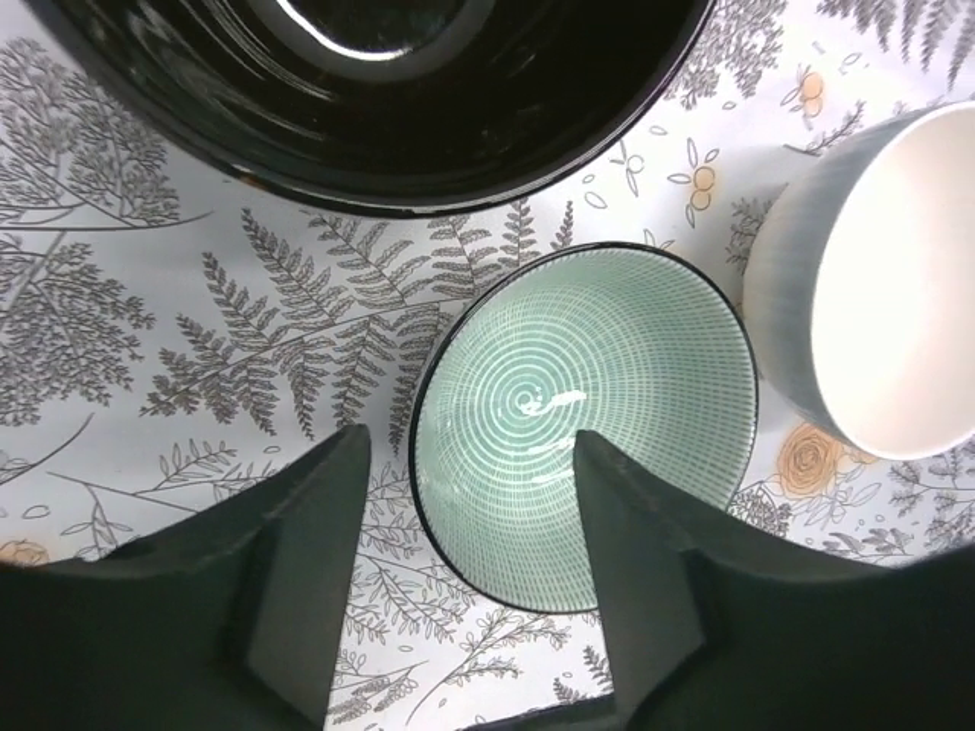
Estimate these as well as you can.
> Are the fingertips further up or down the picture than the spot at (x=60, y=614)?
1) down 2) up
2
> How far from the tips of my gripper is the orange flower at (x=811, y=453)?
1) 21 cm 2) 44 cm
1
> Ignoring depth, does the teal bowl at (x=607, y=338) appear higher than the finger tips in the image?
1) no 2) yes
2
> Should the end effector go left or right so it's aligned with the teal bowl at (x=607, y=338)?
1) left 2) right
2
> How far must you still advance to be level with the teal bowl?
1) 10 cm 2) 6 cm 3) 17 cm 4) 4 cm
2
